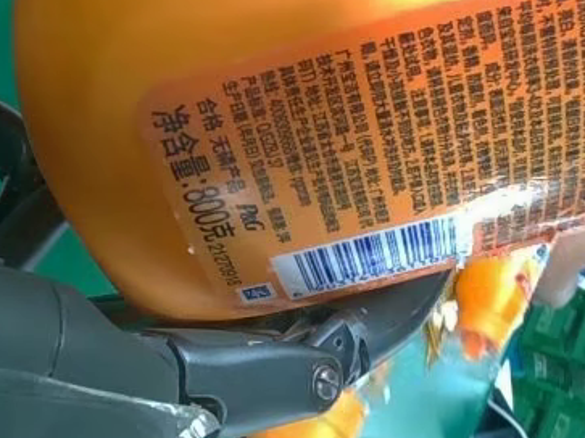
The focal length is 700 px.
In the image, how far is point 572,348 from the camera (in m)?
2.777

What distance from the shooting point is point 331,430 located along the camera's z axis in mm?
448

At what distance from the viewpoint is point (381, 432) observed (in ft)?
2.150

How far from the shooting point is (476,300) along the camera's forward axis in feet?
2.255

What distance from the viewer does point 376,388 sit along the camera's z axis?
621 millimetres

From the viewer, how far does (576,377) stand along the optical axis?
274.6 cm

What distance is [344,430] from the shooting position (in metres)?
0.458
